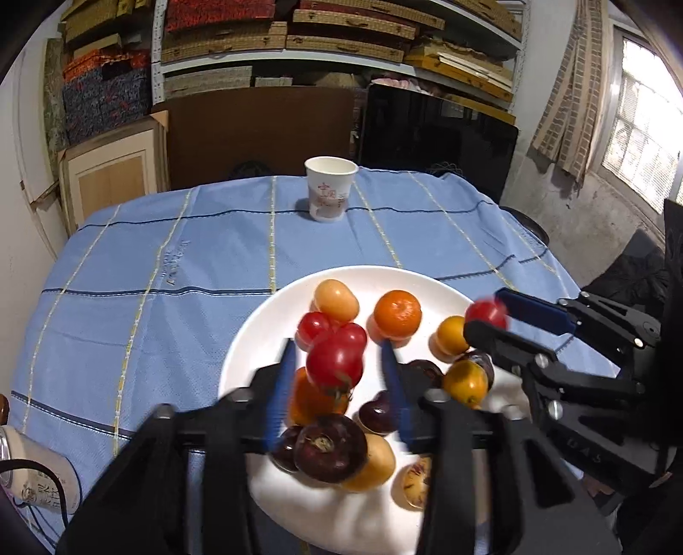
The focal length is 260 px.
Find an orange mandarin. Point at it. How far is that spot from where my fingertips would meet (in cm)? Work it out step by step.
Where the fingertips would meet: at (337, 350), depth ≈ 13.1 cm
Orange mandarin: at (397, 314), depth ≈ 21.8 cm
Forward = object depth - fingertip depth = 21.8 - 13.1 = 8.7 cm
Right of the fingertips ≈ 5.1 cm
Down from the fingertips ≈ -0.7 cm
Total distance = √(forward² + right² + down²) = √(8.7² + 5.1² + (-0.7)²) = 10.1 cm
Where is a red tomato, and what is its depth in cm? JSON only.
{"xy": [335, 363], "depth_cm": 10.3}
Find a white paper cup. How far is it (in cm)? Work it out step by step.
Location: (328, 187)
Opposite edges: (308, 190), (352, 186)
Apparent size = √((352 - 308)² + (190 - 186)²) = 44 px
Actual size ≈ 6.1 cm
Depth = focal length · actual size / apparent size = 260 · 6.1 / 44 = 36.0 cm
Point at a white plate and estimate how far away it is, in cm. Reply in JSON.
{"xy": [264, 325], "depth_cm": 20.8}
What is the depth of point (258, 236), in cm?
34.3
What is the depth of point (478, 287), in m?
0.318
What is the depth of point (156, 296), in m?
0.244
